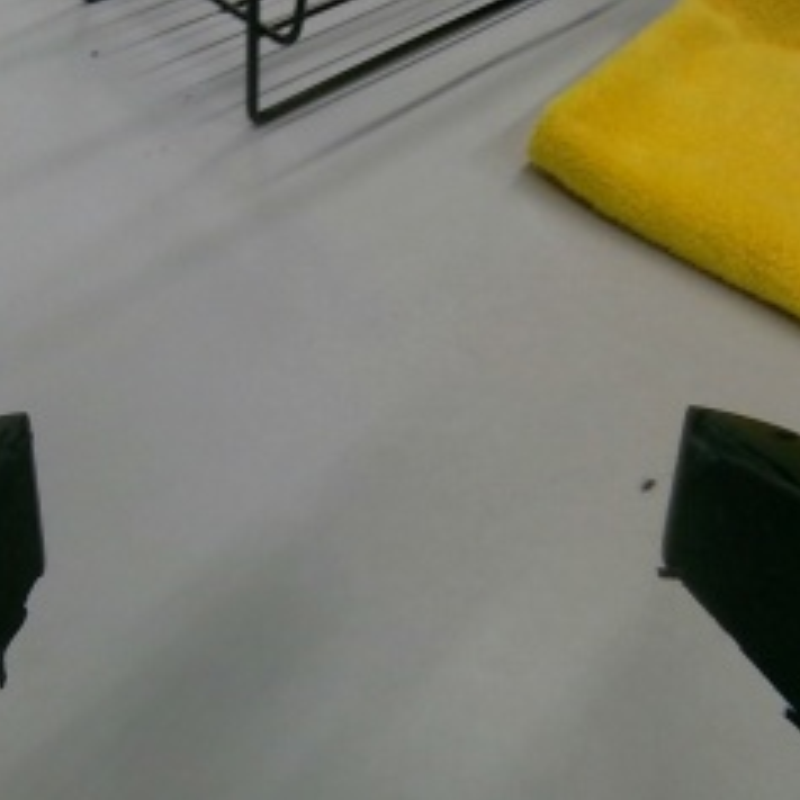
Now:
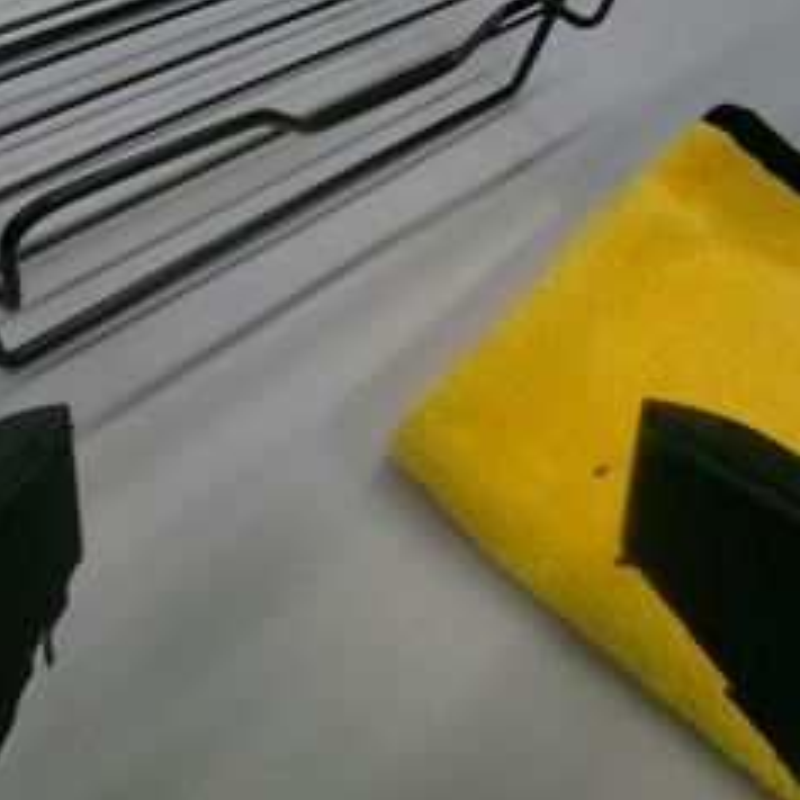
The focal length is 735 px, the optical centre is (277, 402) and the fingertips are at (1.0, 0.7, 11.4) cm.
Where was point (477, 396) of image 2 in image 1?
[589, 105]
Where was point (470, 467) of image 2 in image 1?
[589, 143]
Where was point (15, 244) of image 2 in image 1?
[304, 6]
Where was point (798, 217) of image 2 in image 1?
out of view
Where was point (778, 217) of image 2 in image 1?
[789, 17]
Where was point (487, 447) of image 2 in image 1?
[599, 133]
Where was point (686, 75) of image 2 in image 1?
out of view
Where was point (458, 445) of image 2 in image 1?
[579, 130]
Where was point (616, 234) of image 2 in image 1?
[669, 25]
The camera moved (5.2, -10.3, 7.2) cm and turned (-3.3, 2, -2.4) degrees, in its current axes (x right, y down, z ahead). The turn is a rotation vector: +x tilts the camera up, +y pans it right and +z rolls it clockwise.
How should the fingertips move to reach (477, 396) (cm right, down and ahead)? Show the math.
Match in image 1: (589, 105)
Lens distortion: small
With the camera's turn undone = (589, 105) rotated by (3.3, -2, 2.4) degrees = (580, 72)
Shift in y = 72 - 396 = -324 px
Pixels from centre = 72 - 402 = -330 px
Depth = (focal length · move down - pixels from centre · move ahead) / shift = (735 · (-10.3) - (-330) · 7.2) / (-324) = (-7570.5 - (-2376)) / (-324) = -5194.5 / (-324) = 16.0 cm
Right of the camera = (x - centre x) · depth / focal length = (477 - 277) · 16.0 / 735 = 4.4 cm
Down from the camera = (y - centre y) · depth / focal length = (396 - 402) · 16.0 / 735 = -0.1 cm
Offset = (right, down, depth) - fingertips = (4.4, -0.1, 16.0) - (1.0, 0.7, 11.4) = (3.4, -0.8, 4.6) cm
Between the fingers? no
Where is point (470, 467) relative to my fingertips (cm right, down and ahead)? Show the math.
Match in image 1: (589, 143)
Lens distortion: small
With the camera's turn undone = (589, 143) rotated by (3.3, -2, 2.4) degrees = (577, 112)
Shift in y = 112 - 467 = -355 px
Pixels from centre = 112 - 402 = -290 px
Depth = (focal length · move down - pixels from centre · move ahead) / shift = (735 · (-10.3) - (-290) · 7.2) / (-355) = (-7570.5 - (-2088)) / (-355) = -5482.5 / (-355) = 15.4 cm
Right of the camera = (x - centre x) · depth / focal length = (470 - 277) · 15.4 / 735 = 4.0 cm
Down from the camera = (y - centre y) · depth / focal length = (467 - 402) · 15.4 / 735 = 1.4 cm
Offset = (right, down, depth) - fingertips = (4.0, 1.4, 15.4) - (1.0, 0.7, 11.4) = (3.0, 0.7, 4.0) cm
Between the fingers? no
